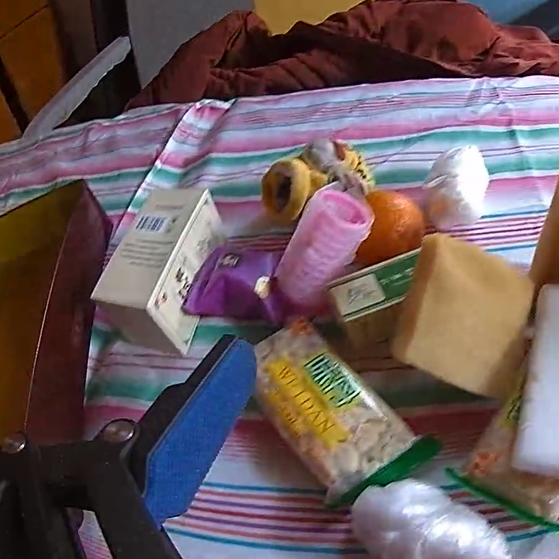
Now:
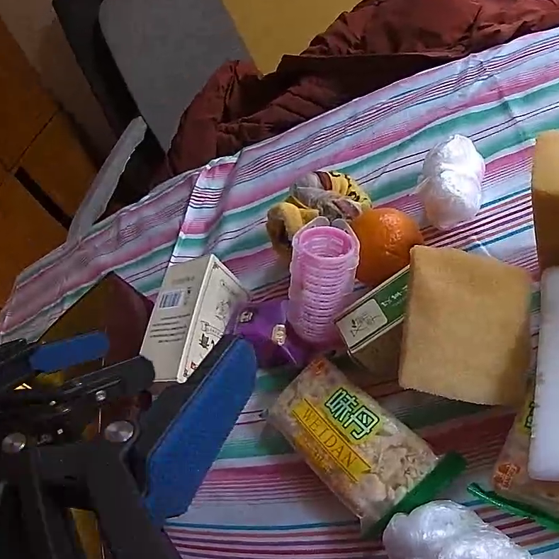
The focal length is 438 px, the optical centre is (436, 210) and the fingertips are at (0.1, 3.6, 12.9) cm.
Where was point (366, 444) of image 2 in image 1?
[345, 413]
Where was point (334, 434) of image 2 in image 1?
[312, 398]
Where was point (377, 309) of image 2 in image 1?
[376, 285]
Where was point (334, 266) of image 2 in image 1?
[347, 233]
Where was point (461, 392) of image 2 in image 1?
[458, 377]
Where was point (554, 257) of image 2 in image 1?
[551, 276]
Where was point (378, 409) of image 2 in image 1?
[359, 381]
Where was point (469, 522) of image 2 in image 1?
[448, 502]
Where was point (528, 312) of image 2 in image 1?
[525, 318]
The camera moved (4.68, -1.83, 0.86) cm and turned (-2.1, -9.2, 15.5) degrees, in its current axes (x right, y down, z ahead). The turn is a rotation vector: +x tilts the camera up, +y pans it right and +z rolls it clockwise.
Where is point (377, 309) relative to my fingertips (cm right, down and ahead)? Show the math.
Match in image 1: (376, 285)
Lens distortion: small
With the camera's turn undone = (376, 285) rotated by (2.1, 9.2, -15.5) degrees = (466, 272)
Disparity in x = 466 − 377 = 89 px
Pixels from centre = 466 − 436 = 30 px
Depth = (focal length × move right − pixels from centre × move ahead) / disparity = (438 × 4.68 − 30 × 0.86) / 89 = (2049.84 − 25.8) / 89 = 2024.04 / 89 = 22.7 cm
Right of the camera ≈ -3.1 cm
Down from the camera ≈ 5.3 cm
Offset = (right, down, depth) − fingertips = (-3.1, 5.3, 22.7) − (0.1, 3.6, 12.9) = (-3.2, 1.7, 9.8) cm
Would closing now pinch that exact spot? no
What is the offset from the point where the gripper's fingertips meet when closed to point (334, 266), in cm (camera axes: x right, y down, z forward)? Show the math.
Match in image 1: (347, 233)
Lens distortion: small
With the camera's turn undone = (347, 233) rotated by (2.1, 9.2, -15.5) degrees = (425, 230)
Disparity in x = 425 − 334 = 91 px
Pixels from centre = 425 − 436 = -11 px
Depth = (focal length × move right − pixels from centre × move ahead) / disparity = (438 × 4.68 − (-11) × 0.86) / 91 = (2049.84 − (-9.46)) / 91 = 2059.3 / 91 = 22.6 cm
Right of the camera ≈ -5.4 cm
Down from the camera ≈ 3.0 cm
Offset = (right, down, depth) − fingertips = (-5.4, 3.0, 22.6) − (0.1, 3.6, 12.9) = (-5.5, -0.6, 9.7) cm
Would closing now pinch that exact spot? no
